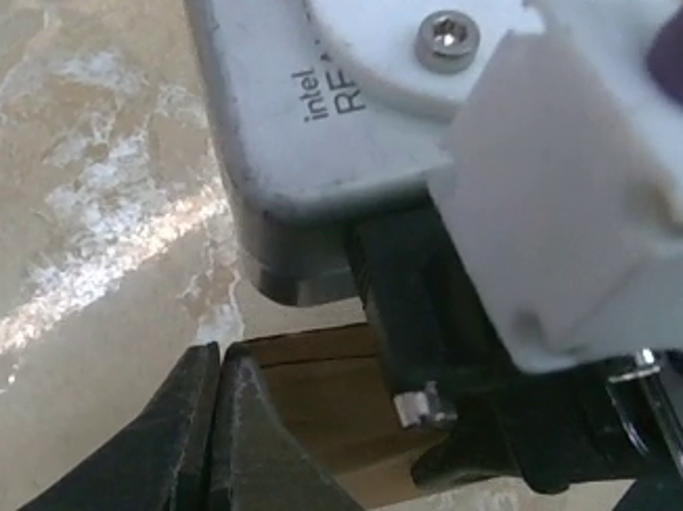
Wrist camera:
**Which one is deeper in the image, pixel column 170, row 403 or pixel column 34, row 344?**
Pixel column 34, row 344.

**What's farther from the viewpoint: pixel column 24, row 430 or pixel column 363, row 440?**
Pixel column 24, row 430.

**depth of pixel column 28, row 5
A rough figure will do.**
11 in.

